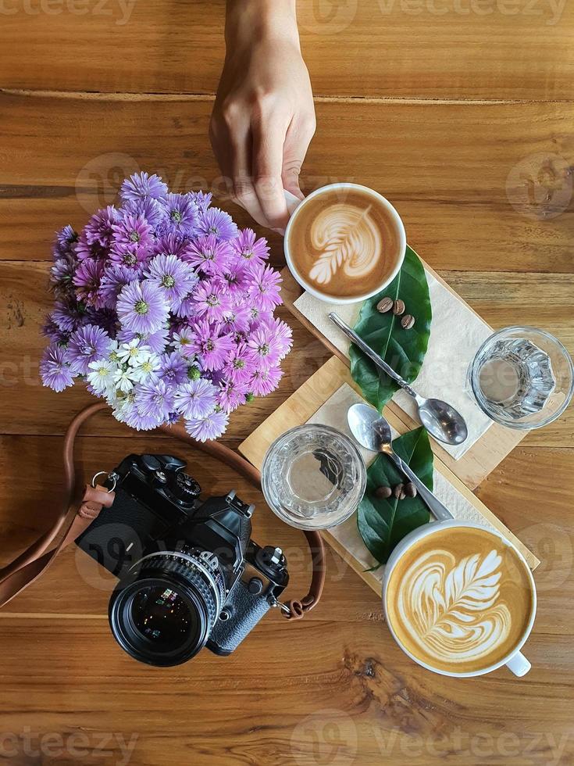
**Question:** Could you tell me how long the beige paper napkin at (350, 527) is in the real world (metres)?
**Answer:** 0.151 m

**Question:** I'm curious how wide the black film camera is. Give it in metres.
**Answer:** 0.145 m

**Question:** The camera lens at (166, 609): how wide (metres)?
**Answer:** 0.063 m

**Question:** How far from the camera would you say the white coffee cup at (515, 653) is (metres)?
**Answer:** 0.549 m

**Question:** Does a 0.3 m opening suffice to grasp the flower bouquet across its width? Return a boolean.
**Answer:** True

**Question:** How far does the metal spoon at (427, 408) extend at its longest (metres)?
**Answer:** 0.131 m

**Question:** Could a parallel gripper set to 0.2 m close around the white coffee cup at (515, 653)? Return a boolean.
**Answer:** True

